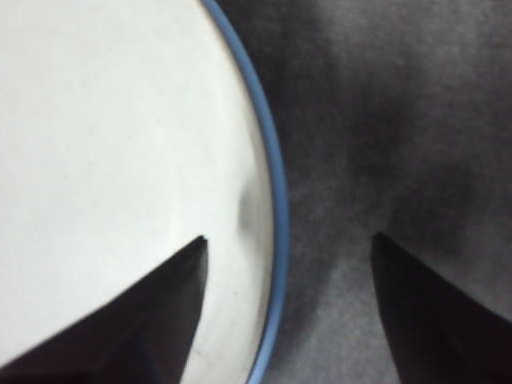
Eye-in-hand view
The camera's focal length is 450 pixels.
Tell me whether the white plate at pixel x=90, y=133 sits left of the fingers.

yes

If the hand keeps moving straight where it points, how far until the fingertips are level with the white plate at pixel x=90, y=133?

39 mm

